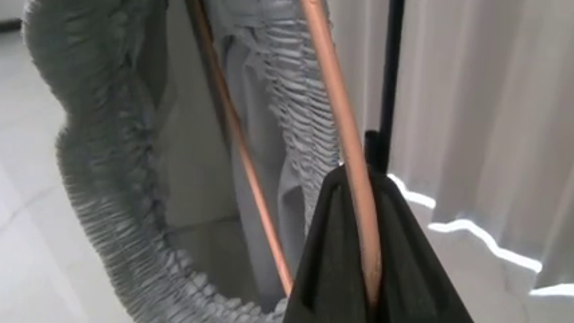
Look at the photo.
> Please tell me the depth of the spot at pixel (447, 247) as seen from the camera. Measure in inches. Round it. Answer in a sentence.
Looking through the camera, the spot at pixel (447, 247) is about 57 in away.
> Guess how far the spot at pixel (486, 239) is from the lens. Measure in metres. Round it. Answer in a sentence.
From the viewpoint of this photo, the spot at pixel (486, 239) is 1.45 m away.
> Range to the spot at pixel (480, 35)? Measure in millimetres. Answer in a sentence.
The estimated depth of the spot at pixel (480, 35) from the camera is 1183 mm.
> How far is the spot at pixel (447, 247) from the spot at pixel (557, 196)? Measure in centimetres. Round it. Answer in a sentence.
The direct distance between the spot at pixel (447, 247) and the spot at pixel (557, 196) works out to 40 cm.
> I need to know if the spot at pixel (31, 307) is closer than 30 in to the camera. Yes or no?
No.
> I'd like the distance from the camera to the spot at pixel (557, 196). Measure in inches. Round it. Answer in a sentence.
From the viewpoint of this photo, the spot at pixel (557, 196) is 47 in away.
